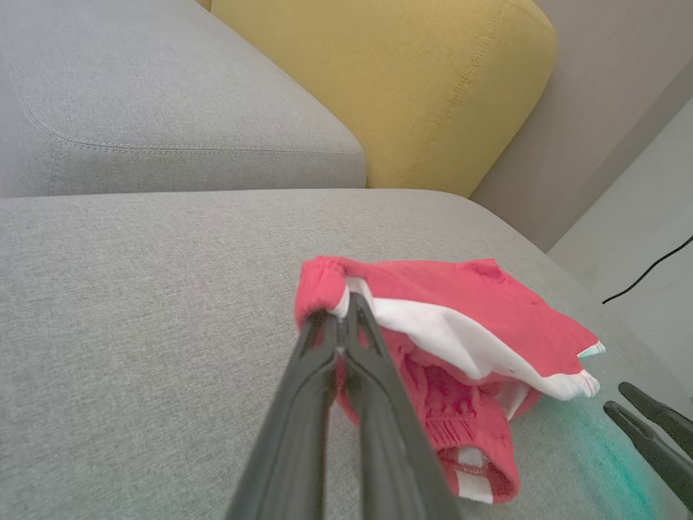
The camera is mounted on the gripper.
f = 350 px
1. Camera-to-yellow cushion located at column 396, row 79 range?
The depth at the yellow cushion located at column 396, row 79 is 67.1 cm.
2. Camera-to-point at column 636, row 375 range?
The depth at the point at column 636, row 375 is 41.9 cm.
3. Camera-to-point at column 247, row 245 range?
The depth at the point at column 247, row 245 is 29.3 cm.
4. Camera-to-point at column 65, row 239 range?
The depth at the point at column 65, row 239 is 22.6 cm.
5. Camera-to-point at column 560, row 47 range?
The depth at the point at column 560, row 47 is 74.6 cm.
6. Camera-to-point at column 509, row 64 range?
The depth at the point at column 509, row 64 is 61.5 cm.
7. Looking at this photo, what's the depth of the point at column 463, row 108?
Relative to the camera, the point at column 463, row 108 sits at a depth of 63.3 cm.
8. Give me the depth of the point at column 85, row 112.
The point at column 85, row 112 appears at a camera distance of 39.4 cm.
